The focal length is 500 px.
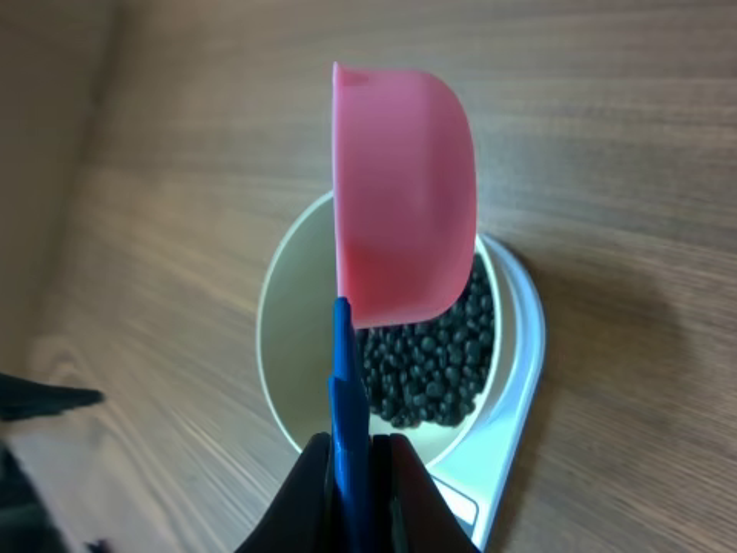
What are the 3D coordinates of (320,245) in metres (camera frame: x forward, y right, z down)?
(0.332, -0.032, -0.021)

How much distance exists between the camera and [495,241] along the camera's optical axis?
1.078ft

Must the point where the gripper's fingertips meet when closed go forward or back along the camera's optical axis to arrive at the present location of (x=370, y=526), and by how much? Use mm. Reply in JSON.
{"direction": "back", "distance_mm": 23}

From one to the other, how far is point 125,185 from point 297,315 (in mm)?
503

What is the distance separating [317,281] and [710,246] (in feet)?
0.768

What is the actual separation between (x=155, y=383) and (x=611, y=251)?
513 mm

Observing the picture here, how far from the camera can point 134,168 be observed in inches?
27.60

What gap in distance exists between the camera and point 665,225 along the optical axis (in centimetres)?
28.0

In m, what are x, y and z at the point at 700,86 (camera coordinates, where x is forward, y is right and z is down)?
(0.278, 0.187, -0.106)

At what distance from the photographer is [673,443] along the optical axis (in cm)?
26.4

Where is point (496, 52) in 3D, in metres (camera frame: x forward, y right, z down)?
(0.362, 0.093, -0.163)

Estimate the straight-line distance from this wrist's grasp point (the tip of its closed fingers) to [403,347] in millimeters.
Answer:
213

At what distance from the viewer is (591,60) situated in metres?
0.318

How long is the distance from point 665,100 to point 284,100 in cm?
34.9

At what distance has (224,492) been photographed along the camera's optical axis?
0.486 metres

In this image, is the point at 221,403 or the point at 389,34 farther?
the point at 221,403

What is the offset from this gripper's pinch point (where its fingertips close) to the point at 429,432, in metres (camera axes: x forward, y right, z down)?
(0.206, 0.038, 0.060)

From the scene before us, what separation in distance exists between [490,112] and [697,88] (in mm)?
126

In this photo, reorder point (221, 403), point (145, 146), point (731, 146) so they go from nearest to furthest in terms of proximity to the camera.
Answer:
point (731, 146) → point (221, 403) → point (145, 146)

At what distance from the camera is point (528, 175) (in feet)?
1.097

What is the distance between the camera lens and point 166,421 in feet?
1.848

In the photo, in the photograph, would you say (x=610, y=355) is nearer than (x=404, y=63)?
Yes

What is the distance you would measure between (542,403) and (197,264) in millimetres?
409

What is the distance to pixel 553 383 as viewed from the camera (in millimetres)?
307

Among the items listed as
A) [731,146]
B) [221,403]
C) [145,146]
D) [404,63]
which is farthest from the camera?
[145,146]

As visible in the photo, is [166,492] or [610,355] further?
[166,492]

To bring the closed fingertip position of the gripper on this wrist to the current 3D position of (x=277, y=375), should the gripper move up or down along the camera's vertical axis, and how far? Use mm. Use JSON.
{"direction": "down", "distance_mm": 29}
